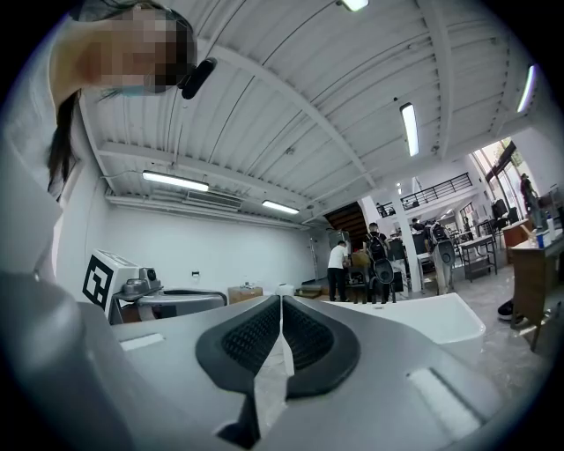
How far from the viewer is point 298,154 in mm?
2099

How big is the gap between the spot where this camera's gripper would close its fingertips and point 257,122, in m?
1.99

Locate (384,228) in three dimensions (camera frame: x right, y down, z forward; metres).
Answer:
(3.451, 0.029, 3.896)

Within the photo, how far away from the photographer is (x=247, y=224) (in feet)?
13.04

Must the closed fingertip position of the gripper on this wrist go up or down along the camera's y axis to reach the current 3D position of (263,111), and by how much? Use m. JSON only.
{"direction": "up", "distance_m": 1.478}

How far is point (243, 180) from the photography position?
7.802 ft

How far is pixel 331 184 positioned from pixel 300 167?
1.08 meters

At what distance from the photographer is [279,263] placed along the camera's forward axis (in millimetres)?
4279

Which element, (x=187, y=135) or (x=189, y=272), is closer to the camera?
(x=187, y=135)

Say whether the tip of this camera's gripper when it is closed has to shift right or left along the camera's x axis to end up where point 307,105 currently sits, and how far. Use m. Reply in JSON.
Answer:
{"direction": "right", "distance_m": 0.293}

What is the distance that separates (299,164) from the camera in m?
2.34

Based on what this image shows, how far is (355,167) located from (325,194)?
2.896 feet

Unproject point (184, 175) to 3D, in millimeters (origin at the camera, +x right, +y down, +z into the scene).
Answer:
(-1853, -984, 2102)

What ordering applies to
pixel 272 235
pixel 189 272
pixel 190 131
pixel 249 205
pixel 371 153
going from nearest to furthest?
1. pixel 190 131
2. pixel 371 153
3. pixel 189 272
4. pixel 249 205
5. pixel 272 235

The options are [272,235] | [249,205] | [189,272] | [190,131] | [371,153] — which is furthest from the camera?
[272,235]

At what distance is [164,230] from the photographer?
8.153 feet

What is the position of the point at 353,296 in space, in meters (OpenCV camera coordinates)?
(1.776, 1.721, 2.905)

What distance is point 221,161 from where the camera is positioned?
2.01 m

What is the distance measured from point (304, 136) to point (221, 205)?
7.602 feet

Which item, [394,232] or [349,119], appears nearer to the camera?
[349,119]

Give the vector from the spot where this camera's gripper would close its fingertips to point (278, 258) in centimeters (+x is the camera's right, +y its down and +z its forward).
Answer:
(-14.8, 95.5, 418.9)

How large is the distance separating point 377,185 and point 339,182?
102.3cm

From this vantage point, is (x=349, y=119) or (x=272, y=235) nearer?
(x=349, y=119)

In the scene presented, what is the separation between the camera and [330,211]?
13.732ft

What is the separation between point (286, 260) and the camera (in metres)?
4.51

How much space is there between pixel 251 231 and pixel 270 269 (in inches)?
51.81

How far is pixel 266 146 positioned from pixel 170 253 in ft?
9.73
